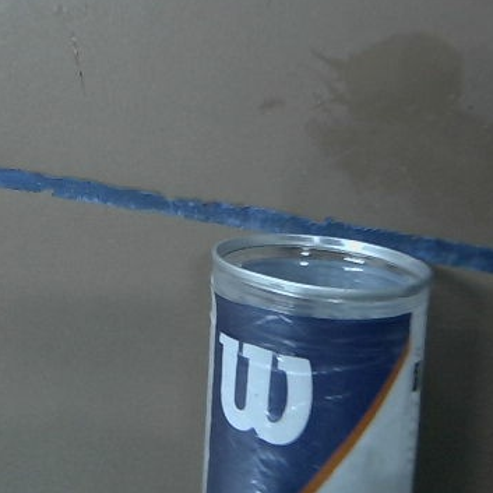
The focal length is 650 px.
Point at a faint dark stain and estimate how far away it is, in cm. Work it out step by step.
Position in the image: (397, 127)
Edge pixels: (376, 190), (462, 77)
Size in pixels = √((462 - 376)² + (190 - 77)²) = 142 px
Actual size ≈ 5.5 cm
Distance from the camera = focal length × actual size / size in pixels = 650 × 5.5 / 142 = 25.2 cm
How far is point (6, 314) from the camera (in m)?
0.310
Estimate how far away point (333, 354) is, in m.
0.200
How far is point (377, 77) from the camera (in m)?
0.260
